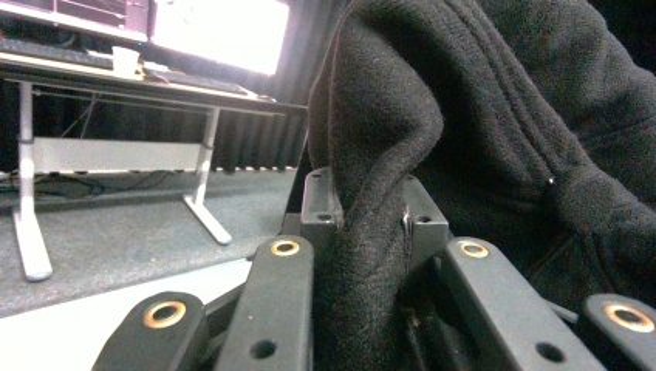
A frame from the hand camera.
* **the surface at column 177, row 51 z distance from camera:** 145 cm
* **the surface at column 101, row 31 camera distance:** 127 cm
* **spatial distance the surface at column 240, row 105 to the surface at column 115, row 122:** 88 cm
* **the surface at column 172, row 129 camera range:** 187 cm
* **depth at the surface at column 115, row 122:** 167 cm
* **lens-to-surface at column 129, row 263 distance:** 136 cm
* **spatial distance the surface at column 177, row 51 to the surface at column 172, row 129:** 54 cm
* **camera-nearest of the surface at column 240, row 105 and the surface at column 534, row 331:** the surface at column 534, row 331
